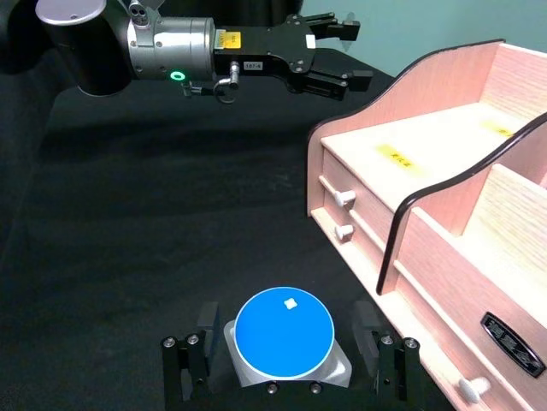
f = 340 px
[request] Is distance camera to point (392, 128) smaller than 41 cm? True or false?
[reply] True
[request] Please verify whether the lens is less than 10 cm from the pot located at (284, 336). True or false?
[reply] False
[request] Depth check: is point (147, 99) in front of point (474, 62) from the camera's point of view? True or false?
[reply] False
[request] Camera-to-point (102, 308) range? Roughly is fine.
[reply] ~26 cm
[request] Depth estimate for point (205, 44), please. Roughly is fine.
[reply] ~30 cm
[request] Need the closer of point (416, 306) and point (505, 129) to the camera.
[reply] Point (416, 306)
